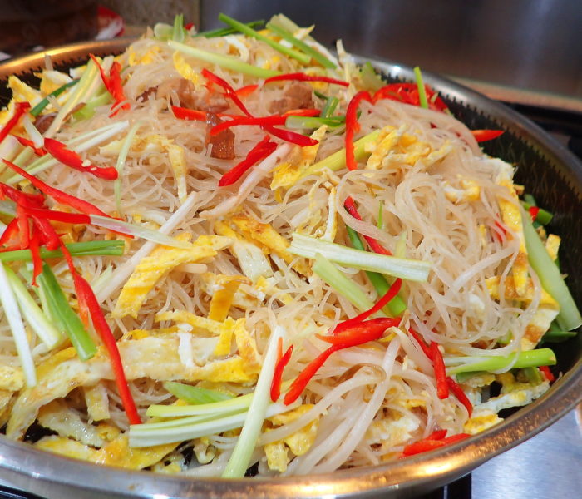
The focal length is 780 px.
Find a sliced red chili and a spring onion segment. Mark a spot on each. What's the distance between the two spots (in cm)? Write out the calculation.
Sliced red chili: pixel (106, 337), depth ≈ 24.4 cm
Spring onion segment: pixel (360, 259), depth ≈ 25.9 cm
Difference in the image plane ≈ 8.5 cm
Depth difference = 25.9 - 24.4 = 1.5 cm
Distance = √(difference in the image plane² + depth difference²) = √(8.5² + 1.5²) = 8.6 cm
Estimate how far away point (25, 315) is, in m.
0.253
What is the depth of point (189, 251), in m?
0.262
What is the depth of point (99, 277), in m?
0.261
